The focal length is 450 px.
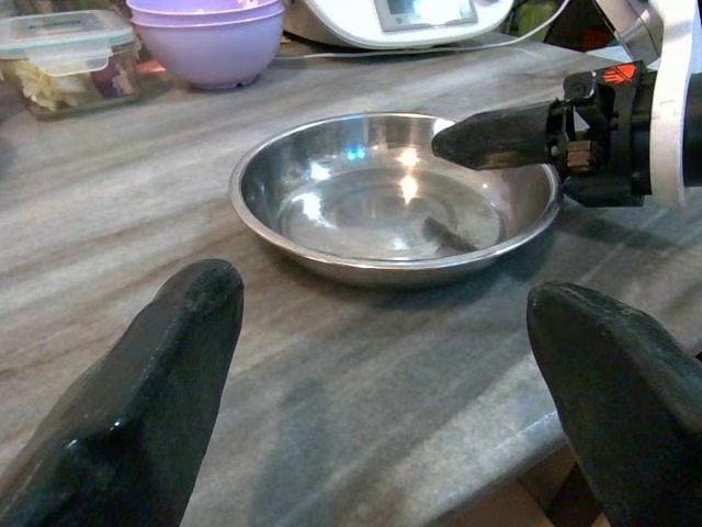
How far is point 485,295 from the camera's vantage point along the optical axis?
18.7 cm

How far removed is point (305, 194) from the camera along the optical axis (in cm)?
25.2

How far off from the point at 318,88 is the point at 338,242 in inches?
9.54

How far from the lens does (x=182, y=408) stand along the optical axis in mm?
68

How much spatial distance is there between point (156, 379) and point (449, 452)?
3.98 inches

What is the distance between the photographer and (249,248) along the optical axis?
0.217 meters

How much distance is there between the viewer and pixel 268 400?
0.150 m

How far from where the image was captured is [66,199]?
0.859 feet

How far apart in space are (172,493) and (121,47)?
41.4 centimetres

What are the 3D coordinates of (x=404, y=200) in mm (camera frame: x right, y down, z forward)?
(27, -34, 246)

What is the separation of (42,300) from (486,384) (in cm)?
18.5

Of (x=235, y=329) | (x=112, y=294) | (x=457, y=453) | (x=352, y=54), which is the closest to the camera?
(x=235, y=329)

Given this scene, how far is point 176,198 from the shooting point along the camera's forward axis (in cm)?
25.8

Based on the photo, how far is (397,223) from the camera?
0.756 ft

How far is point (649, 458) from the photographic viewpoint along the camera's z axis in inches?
2.49

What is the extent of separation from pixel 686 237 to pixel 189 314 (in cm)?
23.2

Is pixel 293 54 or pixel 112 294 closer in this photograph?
pixel 112 294

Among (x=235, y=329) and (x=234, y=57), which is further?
(x=234, y=57)

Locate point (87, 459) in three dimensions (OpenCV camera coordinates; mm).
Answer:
(-32, 24, 53)

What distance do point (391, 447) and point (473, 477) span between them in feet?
0.082

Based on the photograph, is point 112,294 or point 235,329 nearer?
point 235,329

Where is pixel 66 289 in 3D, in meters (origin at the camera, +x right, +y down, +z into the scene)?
(-0.128, 0.012, 0.197)

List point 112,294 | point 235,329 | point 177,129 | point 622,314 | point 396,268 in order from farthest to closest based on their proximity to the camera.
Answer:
point 177,129 → point 112,294 → point 396,268 → point 235,329 → point 622,314
